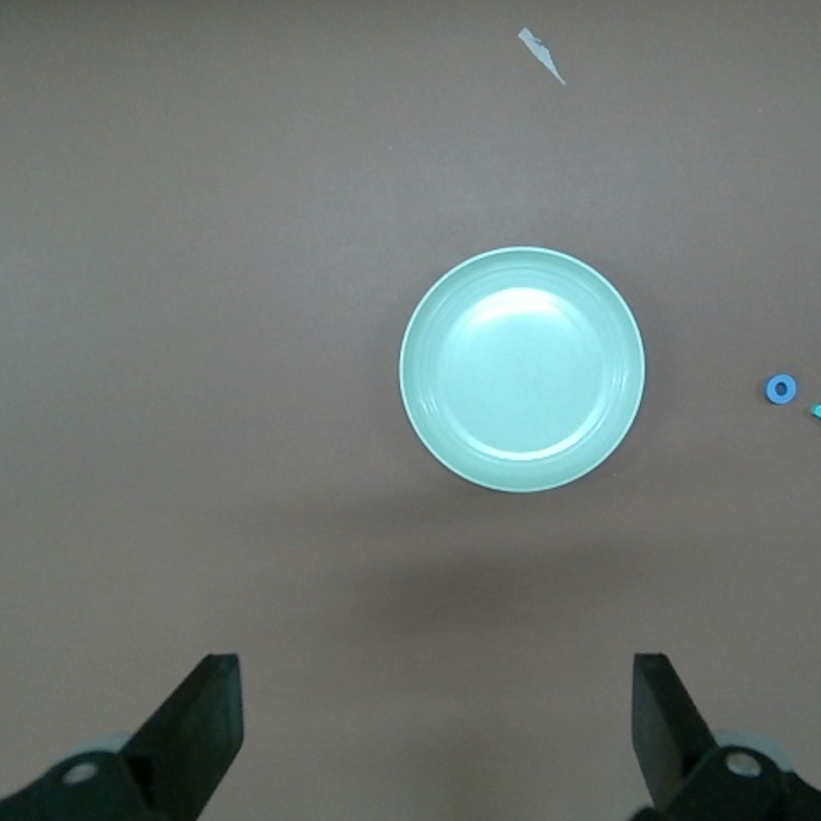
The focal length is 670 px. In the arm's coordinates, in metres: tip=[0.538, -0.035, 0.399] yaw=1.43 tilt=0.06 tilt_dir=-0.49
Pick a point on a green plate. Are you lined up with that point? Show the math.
Green plate: pixel (522, 346)
Spot straight below the gripper: (479, 421)
Offset right in the picture ≈ 0.038 m
Offset up in the picture ≈ 0.062 m
Picture right, in the arm's axes = (cos(yaw), sin(yaw)) = (cos(1.43), sin(1.43)) = (0.140, 0.990)
Picture up, in the arm's axes = (-sin(yaw), cos(yaw)) = (-0.990, 0.140)
Move = offset right × picture right + offset up × picture up = 0.038 × (0.140, 0.990) + 0.062 × (-0.990, 0.140) = (-0.056, 0.046) m
Goal = tip + move = (0.538, -0.035) + (-0.056, 0.046) = (0.482, 0.011) m
Length of the move = √((-0.056)² + 0.046²) = 0.072 m
Lined up (within 0.02 m)? 0.072 ≥ 0.02, so no
